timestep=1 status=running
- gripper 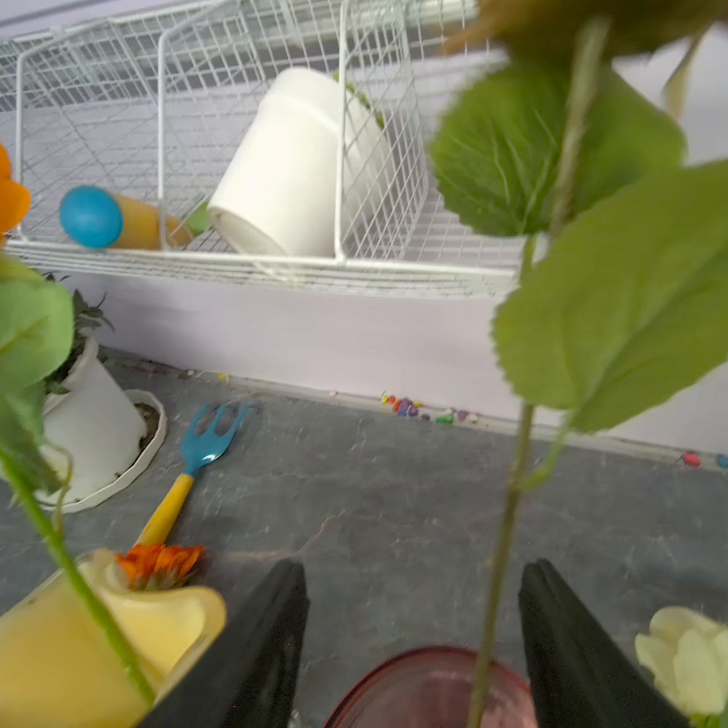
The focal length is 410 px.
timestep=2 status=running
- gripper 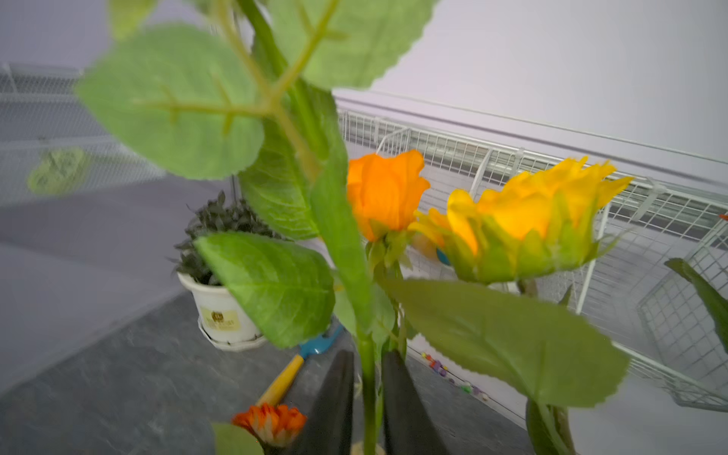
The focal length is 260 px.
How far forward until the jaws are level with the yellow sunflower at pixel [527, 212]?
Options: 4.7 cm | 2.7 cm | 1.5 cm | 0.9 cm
2.7 cm
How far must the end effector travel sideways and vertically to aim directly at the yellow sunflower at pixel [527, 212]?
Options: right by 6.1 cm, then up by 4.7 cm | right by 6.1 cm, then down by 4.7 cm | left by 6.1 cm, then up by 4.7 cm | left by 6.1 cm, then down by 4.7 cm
right by 6.1 cm, then up by 4.7 cm
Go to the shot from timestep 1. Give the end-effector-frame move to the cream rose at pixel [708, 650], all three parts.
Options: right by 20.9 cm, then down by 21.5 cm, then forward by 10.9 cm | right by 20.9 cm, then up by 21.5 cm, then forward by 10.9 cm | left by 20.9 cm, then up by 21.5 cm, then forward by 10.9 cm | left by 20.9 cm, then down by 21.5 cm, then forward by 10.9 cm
right by 20.9 cm, then down by 21.5 cm, then forward by 10.9 cm
